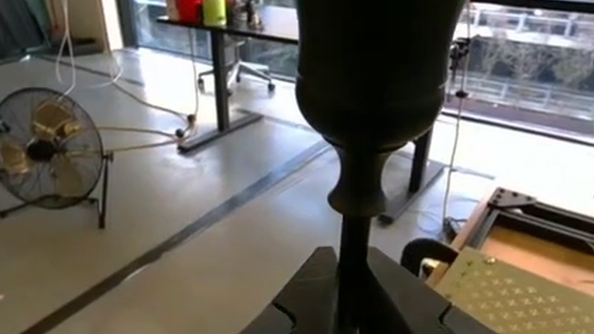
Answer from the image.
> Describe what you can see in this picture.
A dark, turned object stands upright at the gripper in front of a bright room with a grey floor, a floor fan, desks, cables and large windows.
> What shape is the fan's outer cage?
It is round.
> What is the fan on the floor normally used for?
It is used to move air and cool a space.
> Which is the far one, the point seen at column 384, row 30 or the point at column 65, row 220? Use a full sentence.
As for the point seen at column 384, row 30 and the point at column 65, row 220, the farther away is the point at column 65, row 220.
